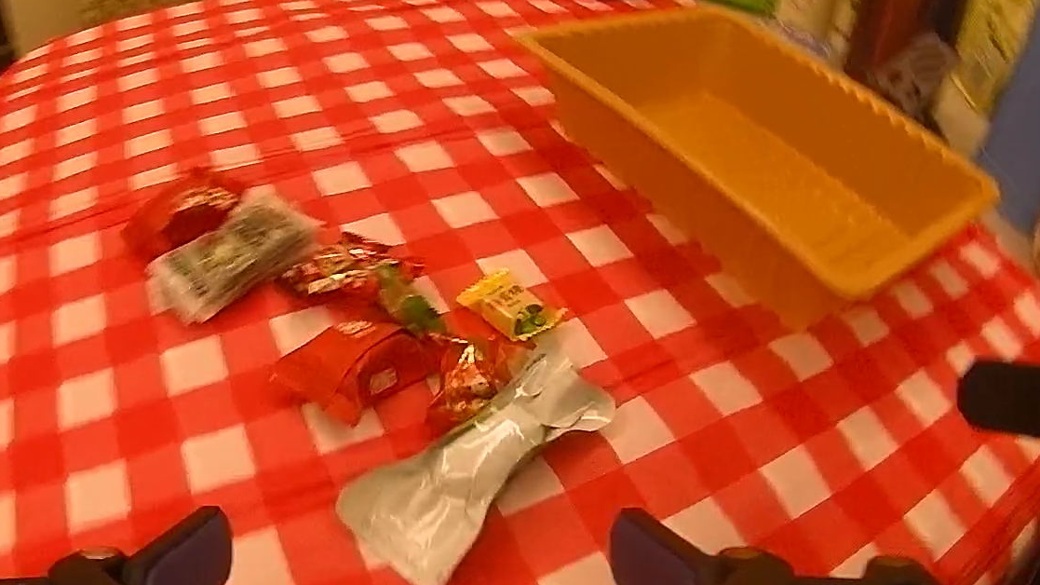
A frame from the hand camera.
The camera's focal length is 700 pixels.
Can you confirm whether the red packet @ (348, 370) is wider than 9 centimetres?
No.
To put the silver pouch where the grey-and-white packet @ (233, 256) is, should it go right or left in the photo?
Left.
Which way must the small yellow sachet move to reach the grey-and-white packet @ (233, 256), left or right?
Left.
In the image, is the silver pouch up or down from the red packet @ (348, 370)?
Down.
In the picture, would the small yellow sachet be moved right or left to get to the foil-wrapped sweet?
Left.
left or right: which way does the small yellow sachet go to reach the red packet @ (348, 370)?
Left.
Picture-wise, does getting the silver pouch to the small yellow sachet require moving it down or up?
Up.
